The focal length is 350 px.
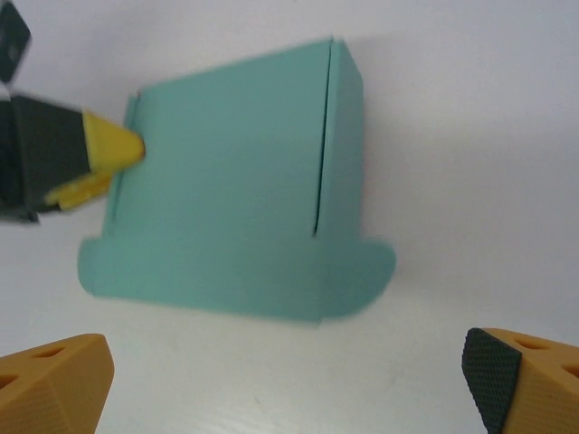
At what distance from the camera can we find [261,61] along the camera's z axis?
0.623 feet

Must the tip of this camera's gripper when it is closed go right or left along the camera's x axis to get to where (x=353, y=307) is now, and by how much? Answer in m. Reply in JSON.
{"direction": "right", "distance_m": 0.024}

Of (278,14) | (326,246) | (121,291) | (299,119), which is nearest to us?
(326,246)

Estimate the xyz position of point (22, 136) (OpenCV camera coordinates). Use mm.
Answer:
(-140, -42, 182)

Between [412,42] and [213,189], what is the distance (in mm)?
152

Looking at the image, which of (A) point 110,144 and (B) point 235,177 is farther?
(A) point 110,144

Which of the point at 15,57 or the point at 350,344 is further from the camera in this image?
the point at 15,57

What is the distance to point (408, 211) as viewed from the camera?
0.193 meters

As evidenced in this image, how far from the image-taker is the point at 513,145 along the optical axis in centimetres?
18.2

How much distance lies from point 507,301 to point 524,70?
0.404ft

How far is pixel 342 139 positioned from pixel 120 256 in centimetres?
14.0

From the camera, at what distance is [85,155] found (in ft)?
0.653

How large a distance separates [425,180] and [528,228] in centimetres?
5.4

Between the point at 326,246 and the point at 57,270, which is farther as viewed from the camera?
the point at 57,270

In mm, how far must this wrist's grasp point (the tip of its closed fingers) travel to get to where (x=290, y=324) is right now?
112

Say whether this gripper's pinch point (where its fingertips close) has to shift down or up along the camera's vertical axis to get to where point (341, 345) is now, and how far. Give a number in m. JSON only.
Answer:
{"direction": "down", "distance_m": 0.034}

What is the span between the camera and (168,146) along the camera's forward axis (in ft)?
0.697

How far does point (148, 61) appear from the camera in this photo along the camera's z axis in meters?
0.304

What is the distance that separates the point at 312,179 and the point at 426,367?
107mm

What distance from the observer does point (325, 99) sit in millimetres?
168

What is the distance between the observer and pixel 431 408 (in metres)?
0.166

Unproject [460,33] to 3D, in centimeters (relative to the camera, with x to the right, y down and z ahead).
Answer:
(10.0, -10.8, 20.7)

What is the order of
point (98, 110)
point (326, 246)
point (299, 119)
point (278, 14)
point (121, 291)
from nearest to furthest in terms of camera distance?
1. point (326, 246)
2. point (299, 119)
3. point (121, 291)
4. point (278, 14)
5. point (98, 110)

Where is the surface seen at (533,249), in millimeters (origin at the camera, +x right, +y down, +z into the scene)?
(116, 16, 167)

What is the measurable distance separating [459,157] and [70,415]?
0.195 meters

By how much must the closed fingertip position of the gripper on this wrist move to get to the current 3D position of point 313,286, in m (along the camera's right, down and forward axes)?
(0.008, -0.007, 0.053)

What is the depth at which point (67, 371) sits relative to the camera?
0.076 metres
